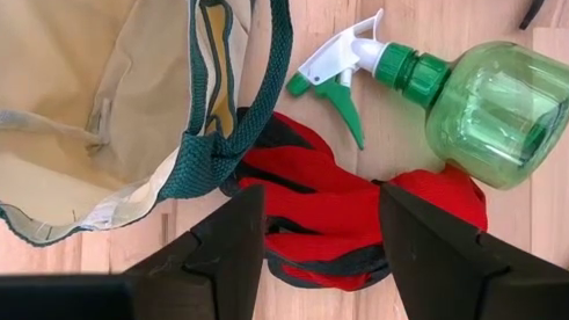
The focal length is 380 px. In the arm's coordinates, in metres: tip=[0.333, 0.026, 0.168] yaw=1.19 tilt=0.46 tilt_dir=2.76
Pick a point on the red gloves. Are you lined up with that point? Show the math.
Red gloves: at (322, 205)
Where the gripper would land: (307, 193)
Error right in the image ≈ 0.009 m
Error up in the image ≈ -0.007 m
Image right, in the arm's axes = (cos(yaw), sin(yaw)) = (cos(1.19), sin(1.19)) = (0.372, 0.928)
Image up, in the arm's axes = (-sin(yaw), cos(yaw)) = (-0.928, 0.372)
Move = error right × image right + error up × image up = 0.009 × (0.372, 0.928) + (-0.007) × (-0.928, 0.372) = (0.010, 0.006) m
New position = tip + move = (0.333, 0.026) + (0.010, 0.006) = (0.343, 0.032) m
Length of the move = √(0.010² + 0.006²) = 0.012 m
Lined up (within 0.02 m)? 0.012 < 0.02, so yes
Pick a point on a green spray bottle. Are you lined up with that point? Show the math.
Green spray bottle: at (484, 101)
Where the gripper would land: (307, 193)
Error right in the image ≈ 0.108 m
Error up in the image ≈ 0.056 m
Image right, in the arm's axes = (cos(yaw), sin(yaw)) = (cos(1.19), sin(1.19)) = (0.372, 0.928)
Image up, in the arm's axes = (-sin(yaw), cos(yaw)) = (-0.928, 0.372)
Move = error right × image right + error up × image up = 0.108 × (0.372, 0.928) + 0.056 × (-0.928, 0.372) = (-0.012, 0.121) m
New position = tip + move = (0.333, 0.026) + (-0.012, 0.121) = (0.321, 0.147) m
Length of the move = √((-0.012)² + 0.121²) = 0.122 m
Lined up (within 0.02 m)? 0.122 ≥ 0.02, so no
